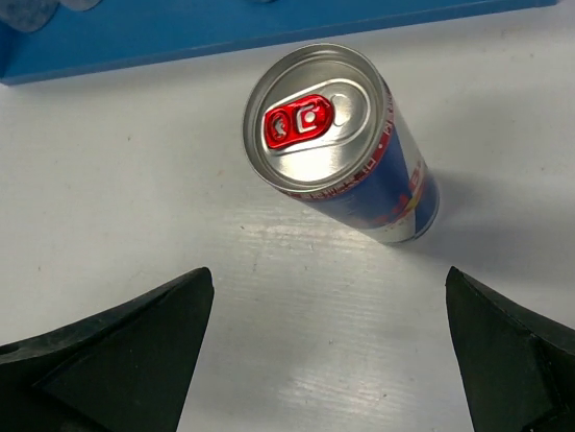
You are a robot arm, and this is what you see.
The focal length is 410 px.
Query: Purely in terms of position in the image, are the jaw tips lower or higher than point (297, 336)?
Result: The jaw tips are higher in the image.
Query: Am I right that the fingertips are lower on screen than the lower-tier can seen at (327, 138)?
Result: Yes.
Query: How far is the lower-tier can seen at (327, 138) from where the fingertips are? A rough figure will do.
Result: 5 centimeters, roughly.
